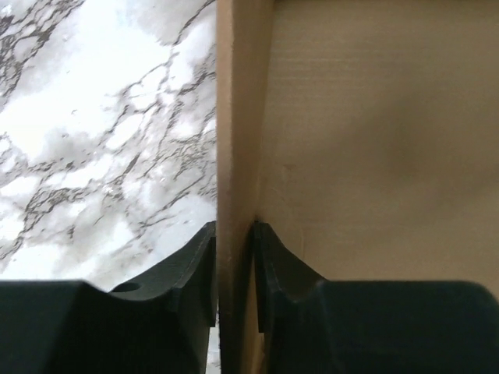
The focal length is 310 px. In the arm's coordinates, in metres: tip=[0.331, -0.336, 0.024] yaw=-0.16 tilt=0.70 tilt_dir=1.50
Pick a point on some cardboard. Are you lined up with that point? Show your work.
Cardboard: at (357, 108)
Going straight down, the gripper lands at: (238, 229)
Gap right in the image ~ 0.054 m
Gap up in the image ~ 0.056 m
Image right, in the arm's axes = (cos(yaw), sin(yaw)) = (cos(-0.16), sin(-0.16)) = (0.987, -0.159)
Image up, in the arm's axes = (-sin(yaw), cos(yaw)) = (0.159, 0.987)
Move = gap right * image right + gap up * image up = 0.054 * (0.987, -0.159) + 0.056 * (0.159, 0.987) = (0.062, 0.047) m
Target = tip + move = (0.331, -0.336) + (0.062, 0.047) = (0.393, -0.289) m
Distance to move = sqrt(0.062**2 + 0.047**2) = 0.078 m
Lined up (within 0.02 m)? 0.078 >= 0.02, so no
